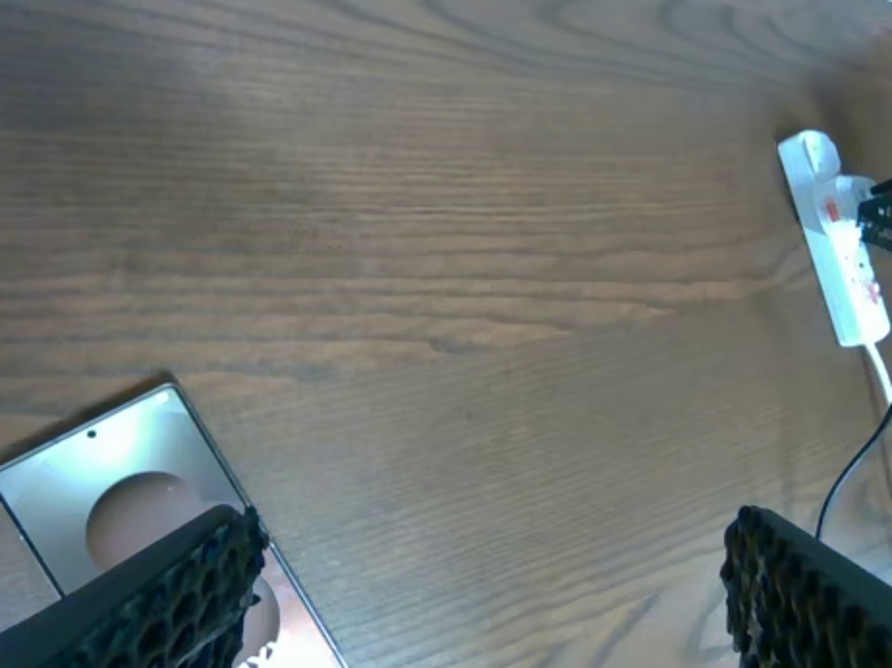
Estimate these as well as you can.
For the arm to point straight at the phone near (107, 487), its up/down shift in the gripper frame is 11.2 cm down.
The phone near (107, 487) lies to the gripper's left.
